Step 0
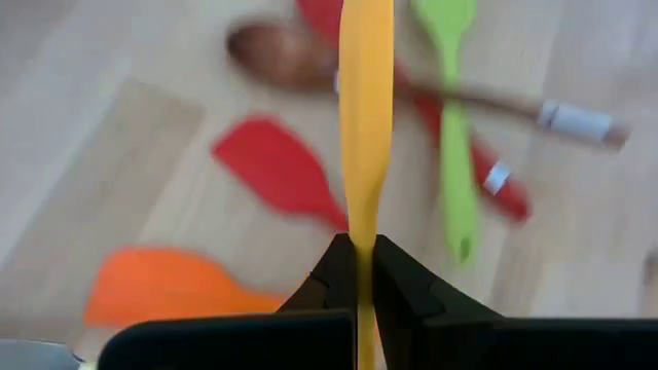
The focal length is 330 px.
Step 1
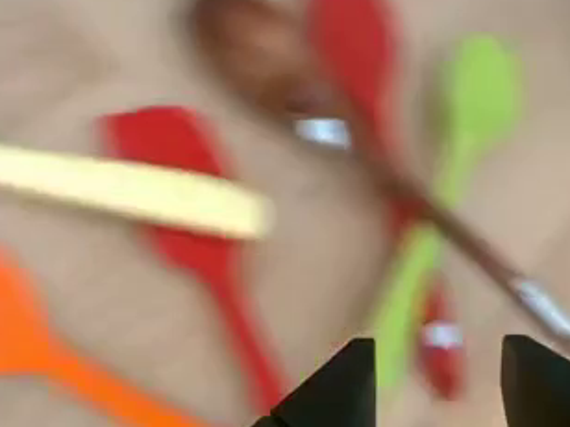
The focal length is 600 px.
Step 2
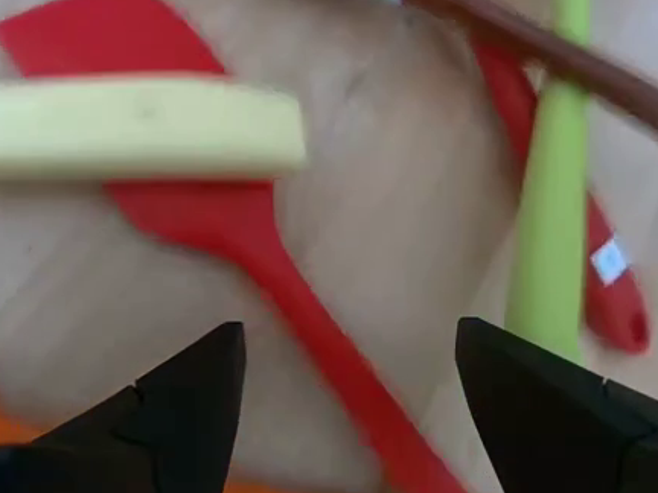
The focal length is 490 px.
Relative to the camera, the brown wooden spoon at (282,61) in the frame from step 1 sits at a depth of two hundred forty-nine millimetres.
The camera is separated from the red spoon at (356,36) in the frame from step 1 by two hundred sixty-four millimetres.
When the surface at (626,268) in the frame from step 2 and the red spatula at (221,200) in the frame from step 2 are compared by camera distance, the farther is the surface at (626,268) in the frame from step 2.
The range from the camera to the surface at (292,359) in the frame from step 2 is one hundred fourteen millimetres.
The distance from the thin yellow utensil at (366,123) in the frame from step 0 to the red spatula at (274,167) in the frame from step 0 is ninety-four millimetres.
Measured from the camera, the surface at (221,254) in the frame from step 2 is one hundred nine millimetres away.
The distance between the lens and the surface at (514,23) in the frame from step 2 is one hundred twenty-five millimetres.
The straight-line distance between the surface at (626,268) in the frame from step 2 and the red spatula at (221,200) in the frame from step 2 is one hundred thirteen millimetres.
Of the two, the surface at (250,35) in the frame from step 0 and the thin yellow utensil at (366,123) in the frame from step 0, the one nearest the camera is the thin yellow utensil at (366,123) in the frame from step 0.
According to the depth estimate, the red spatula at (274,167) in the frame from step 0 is one hundred seventy-three millimetres from the camera.
